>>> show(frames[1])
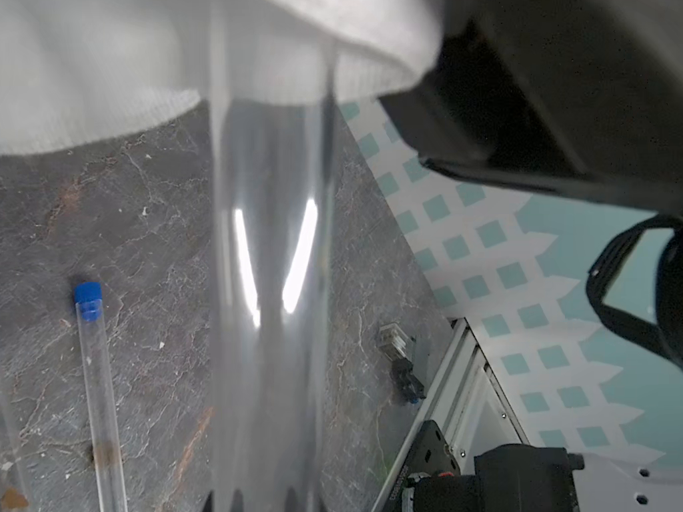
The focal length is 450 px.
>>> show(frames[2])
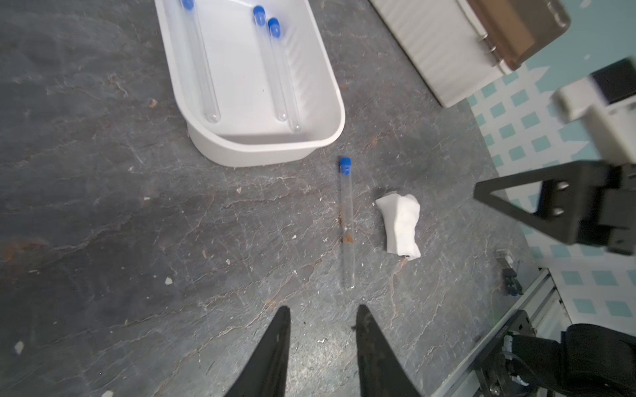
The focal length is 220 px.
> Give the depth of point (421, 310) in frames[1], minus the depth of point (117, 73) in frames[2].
15.9 in
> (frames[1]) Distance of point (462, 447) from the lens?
22.3 in
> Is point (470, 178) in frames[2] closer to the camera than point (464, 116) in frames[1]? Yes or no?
no
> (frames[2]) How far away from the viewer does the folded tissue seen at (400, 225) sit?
11.7 in
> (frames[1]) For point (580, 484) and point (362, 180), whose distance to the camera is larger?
point (362, 180)
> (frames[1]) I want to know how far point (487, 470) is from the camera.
15.3 in
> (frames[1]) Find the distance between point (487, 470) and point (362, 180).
13.6 in
